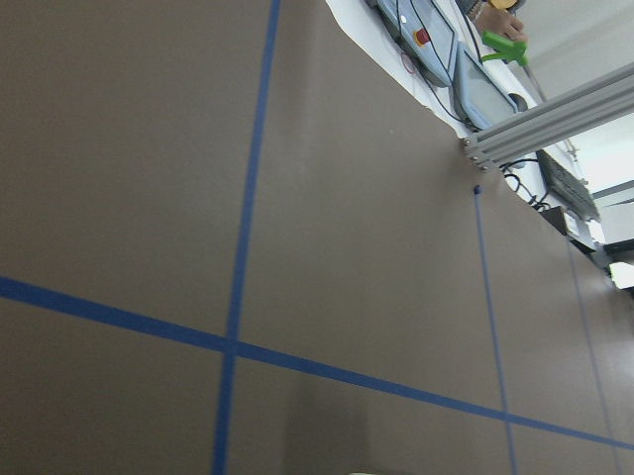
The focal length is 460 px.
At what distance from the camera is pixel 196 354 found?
30.4 centimetres

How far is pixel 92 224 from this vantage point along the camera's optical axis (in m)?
0.27

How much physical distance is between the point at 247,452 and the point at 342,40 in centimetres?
45.0

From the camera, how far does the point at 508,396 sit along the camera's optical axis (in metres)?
0.68

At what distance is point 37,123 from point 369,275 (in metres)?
0.32

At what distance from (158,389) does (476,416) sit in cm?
45.3

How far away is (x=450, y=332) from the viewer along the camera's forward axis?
1.926 feet

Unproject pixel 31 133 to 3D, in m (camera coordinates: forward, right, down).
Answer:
(0.256, -0.159, -0.060)

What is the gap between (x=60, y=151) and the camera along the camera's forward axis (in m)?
0.27

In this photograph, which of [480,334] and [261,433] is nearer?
[261,433]

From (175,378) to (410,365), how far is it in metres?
0.29

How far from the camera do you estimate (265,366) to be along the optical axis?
0.35 m

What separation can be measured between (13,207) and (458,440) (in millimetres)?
508

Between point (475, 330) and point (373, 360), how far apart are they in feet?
0.83

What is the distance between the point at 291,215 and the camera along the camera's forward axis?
0.41m

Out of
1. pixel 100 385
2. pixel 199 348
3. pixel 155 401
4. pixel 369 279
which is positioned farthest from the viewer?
pixel 369 279

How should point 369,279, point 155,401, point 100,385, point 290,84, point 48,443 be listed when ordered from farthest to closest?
1. point 369,279
2. point 290,84
3. point 155,401
4. point 100,385
5. point 48,443

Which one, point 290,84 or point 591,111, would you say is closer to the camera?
point 290,84

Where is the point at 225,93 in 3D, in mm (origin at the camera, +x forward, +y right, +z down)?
(378, -76, -121)

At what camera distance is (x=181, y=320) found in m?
0.30

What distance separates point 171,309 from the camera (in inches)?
11.72

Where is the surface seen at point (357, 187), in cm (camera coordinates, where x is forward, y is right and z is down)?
(49.8, 4.3, -5.7)

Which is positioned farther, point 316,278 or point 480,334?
point 480,334
